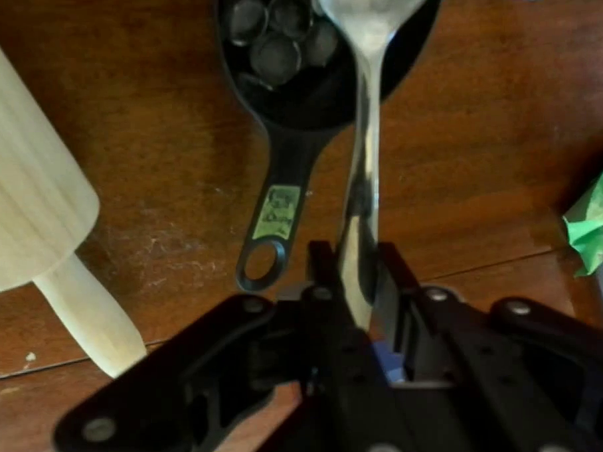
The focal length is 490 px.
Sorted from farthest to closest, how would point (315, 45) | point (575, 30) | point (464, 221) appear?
point (464, 221)
point (575, 30)
point (315, 45)

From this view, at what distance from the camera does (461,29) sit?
235 mm

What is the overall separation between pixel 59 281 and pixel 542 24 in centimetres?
25.4

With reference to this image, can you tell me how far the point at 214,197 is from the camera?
0.231 m

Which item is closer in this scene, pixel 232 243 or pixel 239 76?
pixel 239 76

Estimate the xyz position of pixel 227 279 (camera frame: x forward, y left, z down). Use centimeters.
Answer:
(26.1, 4.0, 2.9)

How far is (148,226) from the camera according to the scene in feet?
0.739

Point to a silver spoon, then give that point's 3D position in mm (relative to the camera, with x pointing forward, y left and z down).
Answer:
(368,109), at (159, -21, -37)

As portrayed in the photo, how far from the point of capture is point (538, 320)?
12.0 centimetres

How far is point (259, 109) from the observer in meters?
0.175

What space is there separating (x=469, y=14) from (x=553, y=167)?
126 millimetres

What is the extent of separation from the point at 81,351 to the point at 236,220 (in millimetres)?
109

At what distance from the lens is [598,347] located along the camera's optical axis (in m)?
0.111

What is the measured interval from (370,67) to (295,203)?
62mm

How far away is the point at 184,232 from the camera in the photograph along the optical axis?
0.770ft

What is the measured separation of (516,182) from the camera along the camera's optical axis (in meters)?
0.307

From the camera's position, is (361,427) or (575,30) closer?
(361,427)

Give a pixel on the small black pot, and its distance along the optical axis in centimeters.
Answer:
(297, 109), 18.5 centimeters

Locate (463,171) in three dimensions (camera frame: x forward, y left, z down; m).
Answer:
(0.286, -0.092, -0.031)
